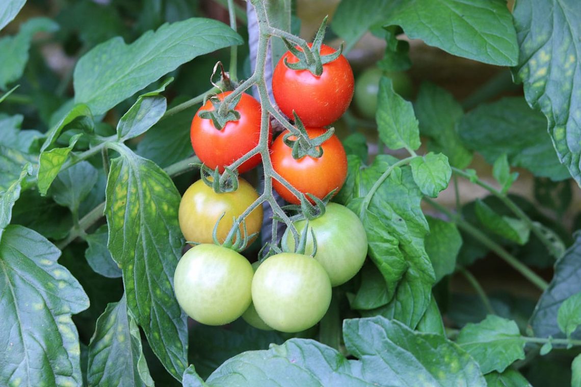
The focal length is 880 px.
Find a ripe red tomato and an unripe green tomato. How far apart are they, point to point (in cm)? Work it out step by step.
Ripe red tomato: at (314, 90), depth ≈ 37.6 cm
Unripe green tomato: at (335, 242), depth ≈ 37.6 cm
Difference across the image ≈ 6.6 cm
Depth difference = 37.6 - 37.6 = 0.0 cm
Total distance = √(difference across the image² + depth difference²) = √(6.6² + 0.0²) = 6.6 cm
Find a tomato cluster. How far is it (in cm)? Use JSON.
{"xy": [306, 173], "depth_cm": 38.0}
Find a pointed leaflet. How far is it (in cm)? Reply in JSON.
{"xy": [149, 250], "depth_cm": 39.1}
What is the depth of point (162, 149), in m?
0.466
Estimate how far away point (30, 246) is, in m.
0.395
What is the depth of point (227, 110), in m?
0.374
